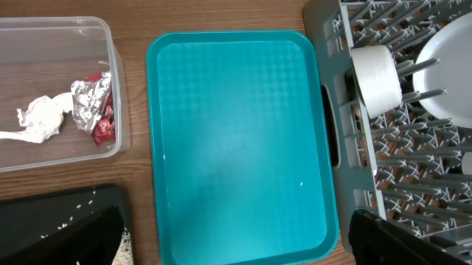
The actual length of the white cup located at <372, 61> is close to 102mm.
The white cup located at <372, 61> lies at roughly 339mm from the camera.
